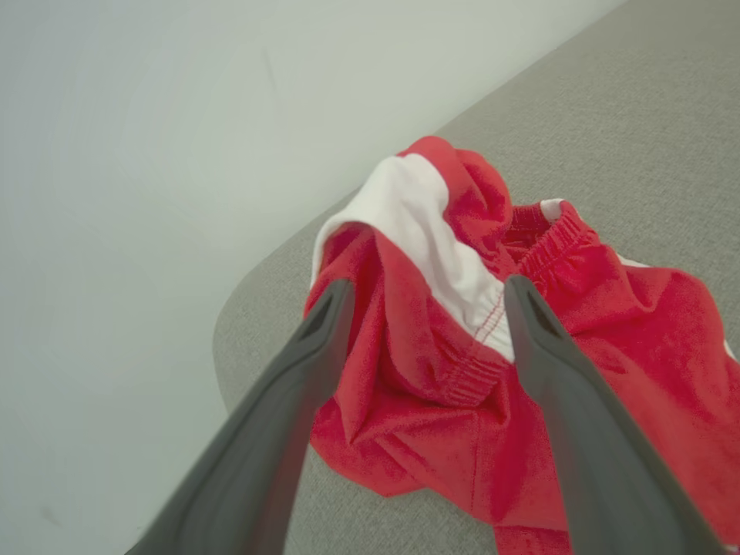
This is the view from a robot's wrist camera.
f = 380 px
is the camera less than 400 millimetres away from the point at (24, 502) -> no
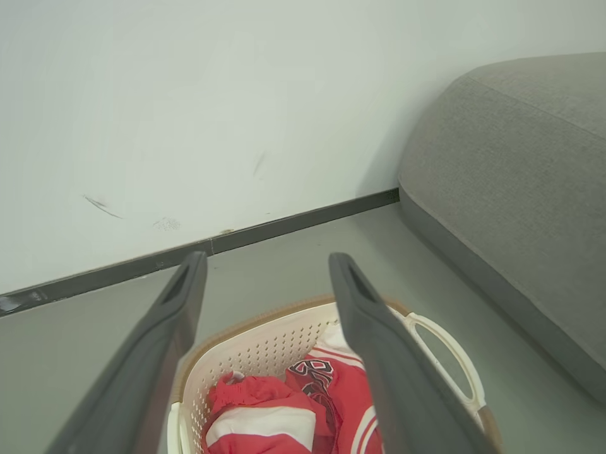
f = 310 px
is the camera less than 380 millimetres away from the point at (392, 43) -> no
